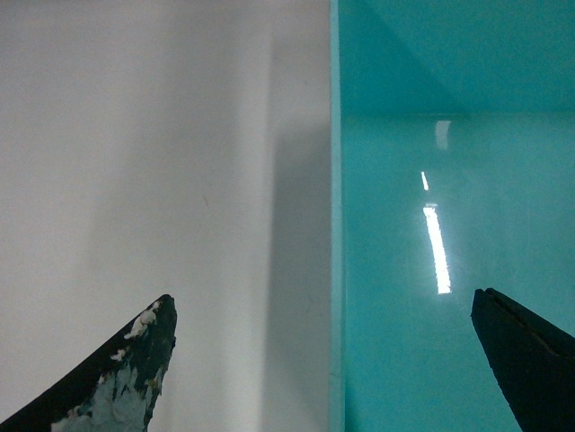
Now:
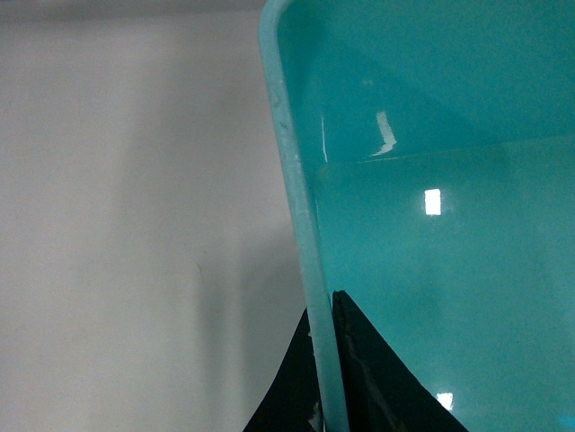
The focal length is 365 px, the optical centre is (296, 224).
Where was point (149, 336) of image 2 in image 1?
[158, 261]
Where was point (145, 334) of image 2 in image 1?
[154, 259]
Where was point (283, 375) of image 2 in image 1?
on the gripper
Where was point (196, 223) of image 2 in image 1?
[200, 158]
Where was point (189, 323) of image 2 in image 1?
[196, 248]
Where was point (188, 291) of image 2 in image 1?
[194, 219]
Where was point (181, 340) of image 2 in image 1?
[189, 264]
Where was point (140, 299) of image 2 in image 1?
[148, 228]
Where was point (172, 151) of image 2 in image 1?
[175, 94]
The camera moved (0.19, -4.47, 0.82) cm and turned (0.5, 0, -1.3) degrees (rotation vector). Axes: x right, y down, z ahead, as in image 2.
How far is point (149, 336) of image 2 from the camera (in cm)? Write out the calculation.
In image 1: (158, 261)
Lens distortion: small
With the camera's turn undone = (158, 261) rotated by (-0.5, 0, 1.3) degrees = (157, 261)
Disparity in y = 261 - 336 = -75 px
Pixels from centre = 261 - 224 = 37 px
Depth = (focal length * move down - pixels from centre * move ahead) / disparity = (365 * (-4.47) - 37 * 0.82) / (-75) = (-1631.55 - 30.34) / (-75) = -1661.89 / (-75) = 22.2 cm
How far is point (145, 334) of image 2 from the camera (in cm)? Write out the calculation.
In image 1: (154, 259)
Lens distortion: small
With the camera's turn undone = (154, 259) rotated by (-0.5, 0, 1.3) degrees = (153, 259)
Disparity in y = 259 - 334 = -75 px
Pixels from centre = 259 - 224 = 35 px
Depth = (focal length * move down - pixels from centre * move ahead) / disparity = (365 * (-4.47) - 35 * 0.82) / (-75) = (-1631.55 - 28.7) / (-75) = -1660.25 / (-75) = 22.1 cm
